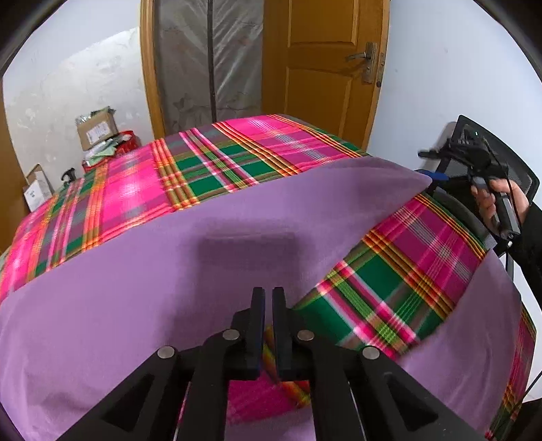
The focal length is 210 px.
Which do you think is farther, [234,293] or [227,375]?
[234,293]

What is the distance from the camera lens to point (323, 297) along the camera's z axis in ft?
0.497

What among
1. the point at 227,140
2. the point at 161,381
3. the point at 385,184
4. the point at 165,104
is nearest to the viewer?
the point at 161,381

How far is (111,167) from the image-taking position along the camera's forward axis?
32.0cm

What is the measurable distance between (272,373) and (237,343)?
0.066 metres

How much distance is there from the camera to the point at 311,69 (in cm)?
86.3

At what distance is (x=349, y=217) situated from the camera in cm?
20.7

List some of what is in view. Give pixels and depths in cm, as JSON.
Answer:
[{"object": "purple garment", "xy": [135, 306], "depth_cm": 13.0}]

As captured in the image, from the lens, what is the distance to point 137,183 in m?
0.266

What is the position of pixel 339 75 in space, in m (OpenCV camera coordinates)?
(0.299, -0.642, 0.725)

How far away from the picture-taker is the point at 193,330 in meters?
0.122

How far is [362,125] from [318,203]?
0.726 meters

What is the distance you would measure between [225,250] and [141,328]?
0.094 meters

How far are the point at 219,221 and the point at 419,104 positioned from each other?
38.80 inches

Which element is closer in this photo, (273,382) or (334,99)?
(273,382)

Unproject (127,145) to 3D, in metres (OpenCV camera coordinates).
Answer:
(-0.691, -0.379, 0.802)

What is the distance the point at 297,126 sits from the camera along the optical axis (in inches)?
17.02

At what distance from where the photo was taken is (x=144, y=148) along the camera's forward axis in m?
0.359
